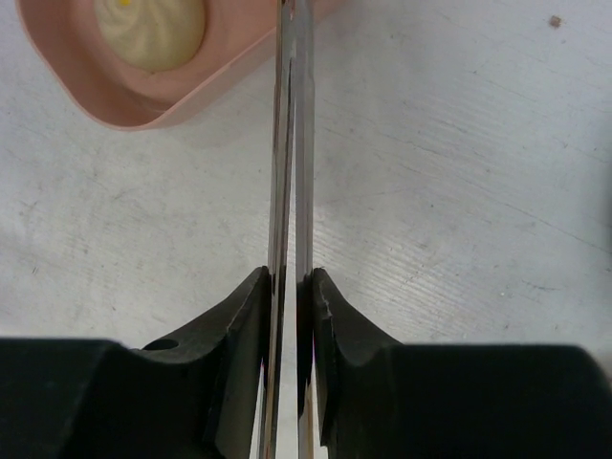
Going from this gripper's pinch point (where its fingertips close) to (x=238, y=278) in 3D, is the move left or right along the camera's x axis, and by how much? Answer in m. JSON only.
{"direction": "left", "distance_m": 0.041}

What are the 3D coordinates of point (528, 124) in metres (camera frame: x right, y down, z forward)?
(0.126, -0.063, 0.210)

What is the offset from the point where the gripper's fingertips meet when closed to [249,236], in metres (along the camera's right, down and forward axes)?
(-0.032, -0.015, 0.103)

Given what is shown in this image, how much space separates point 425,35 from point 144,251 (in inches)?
8.89

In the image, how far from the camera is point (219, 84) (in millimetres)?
204

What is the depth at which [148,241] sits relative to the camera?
0.26 metres

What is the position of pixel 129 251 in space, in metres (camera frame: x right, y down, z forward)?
(-0.127, 0.012, 0.268)

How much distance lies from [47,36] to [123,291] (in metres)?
0.17

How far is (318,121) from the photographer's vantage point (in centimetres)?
22.4

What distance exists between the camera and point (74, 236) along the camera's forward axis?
27.0cm

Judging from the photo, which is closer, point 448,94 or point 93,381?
point 93,381

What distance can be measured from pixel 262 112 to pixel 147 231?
11.6 cm

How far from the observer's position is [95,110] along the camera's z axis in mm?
200

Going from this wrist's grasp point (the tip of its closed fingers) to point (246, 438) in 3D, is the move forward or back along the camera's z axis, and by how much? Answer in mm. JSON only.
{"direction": "back", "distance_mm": 44}

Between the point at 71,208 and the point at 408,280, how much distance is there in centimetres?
24.0

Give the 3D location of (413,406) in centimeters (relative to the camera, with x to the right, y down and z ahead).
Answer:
(0.9, 1.5, 3.2)

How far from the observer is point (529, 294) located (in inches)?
9.39

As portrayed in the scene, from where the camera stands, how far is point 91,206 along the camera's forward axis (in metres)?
0.26

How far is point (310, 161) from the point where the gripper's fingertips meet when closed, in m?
0.11

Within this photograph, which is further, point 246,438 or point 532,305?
point 532,305

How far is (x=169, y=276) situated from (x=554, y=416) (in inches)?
10.51

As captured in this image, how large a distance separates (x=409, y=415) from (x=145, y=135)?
251 millimetres

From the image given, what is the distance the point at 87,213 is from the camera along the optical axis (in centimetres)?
26.3

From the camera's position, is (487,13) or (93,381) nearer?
(93,381)

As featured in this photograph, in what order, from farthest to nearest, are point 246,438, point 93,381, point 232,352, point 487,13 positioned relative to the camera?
point 487,13 → point 246,438 → point 232,352 → point 93,381

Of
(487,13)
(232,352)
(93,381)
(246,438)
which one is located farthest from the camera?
(487,13)

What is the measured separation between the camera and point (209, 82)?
0.613 feet
